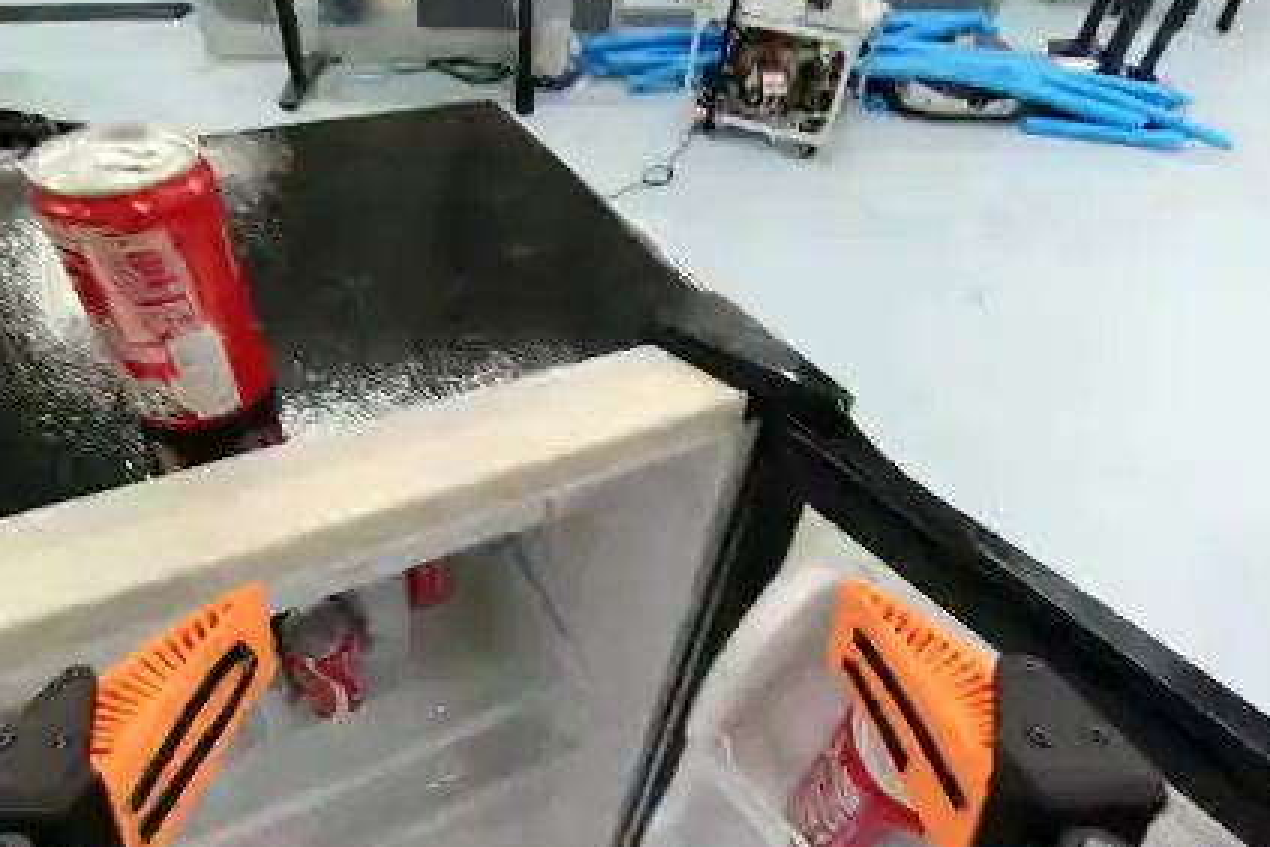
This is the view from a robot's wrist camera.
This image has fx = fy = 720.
Operator: Please estimate the real-world length of the red can, taking its longest visible dimension.
Robot: 4.4 in
Operator: Camera-to-red can range?
Robot: 9.8 in
